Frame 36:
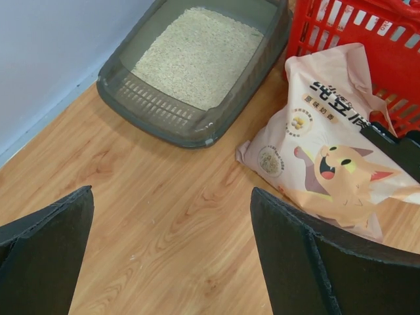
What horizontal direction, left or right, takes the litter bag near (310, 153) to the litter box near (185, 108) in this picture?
left
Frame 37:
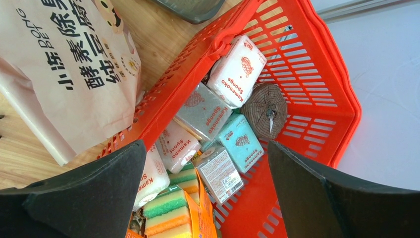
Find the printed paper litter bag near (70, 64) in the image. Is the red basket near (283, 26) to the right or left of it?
right
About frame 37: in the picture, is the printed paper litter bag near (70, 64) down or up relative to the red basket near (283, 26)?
down
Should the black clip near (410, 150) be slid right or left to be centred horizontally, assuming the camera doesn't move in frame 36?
left
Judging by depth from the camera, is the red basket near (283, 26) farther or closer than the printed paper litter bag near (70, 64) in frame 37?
farther
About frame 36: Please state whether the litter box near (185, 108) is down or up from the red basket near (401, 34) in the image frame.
down
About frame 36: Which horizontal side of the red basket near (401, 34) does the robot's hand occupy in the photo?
left
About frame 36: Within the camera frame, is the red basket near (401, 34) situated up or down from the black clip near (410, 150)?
up
